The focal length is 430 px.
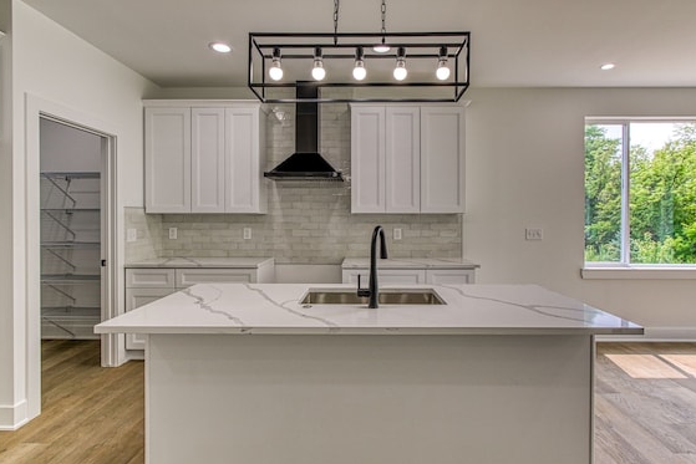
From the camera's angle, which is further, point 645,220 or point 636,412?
point 645,220

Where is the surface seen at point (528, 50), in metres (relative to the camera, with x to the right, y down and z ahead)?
(1.43, -1.43, 3.30)

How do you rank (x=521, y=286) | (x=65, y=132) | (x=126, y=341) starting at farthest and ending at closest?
1. (x=65, y=132)
2. (x=126, y=341)
3. (x=521, y=286)

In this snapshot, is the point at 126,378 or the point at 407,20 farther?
the point at 126,378

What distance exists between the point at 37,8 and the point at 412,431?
10.9ft

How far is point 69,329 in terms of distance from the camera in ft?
15.3

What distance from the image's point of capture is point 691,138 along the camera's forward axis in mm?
4310

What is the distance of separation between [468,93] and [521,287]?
8.41 ft

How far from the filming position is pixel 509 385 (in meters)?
1.78

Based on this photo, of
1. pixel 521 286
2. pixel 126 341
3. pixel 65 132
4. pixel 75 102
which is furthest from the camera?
pixel 65 132

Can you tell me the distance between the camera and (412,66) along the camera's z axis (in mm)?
3688

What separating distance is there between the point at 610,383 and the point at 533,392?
1964mm

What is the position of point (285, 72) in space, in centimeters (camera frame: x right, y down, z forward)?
(-56, -146, 391)

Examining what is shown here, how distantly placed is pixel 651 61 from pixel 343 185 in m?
2.90

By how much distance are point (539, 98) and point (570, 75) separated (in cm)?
45

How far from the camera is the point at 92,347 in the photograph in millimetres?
4330

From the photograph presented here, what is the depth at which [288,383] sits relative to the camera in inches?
71.7

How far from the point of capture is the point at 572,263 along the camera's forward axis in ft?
14.2

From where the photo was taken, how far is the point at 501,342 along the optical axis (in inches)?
69.9

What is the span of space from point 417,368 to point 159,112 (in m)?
3.51

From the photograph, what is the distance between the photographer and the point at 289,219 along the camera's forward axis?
4377 millimetres

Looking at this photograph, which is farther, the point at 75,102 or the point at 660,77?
the point at 660,77

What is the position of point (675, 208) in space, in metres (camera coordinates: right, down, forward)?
(3.43, -0.25, 4.37)
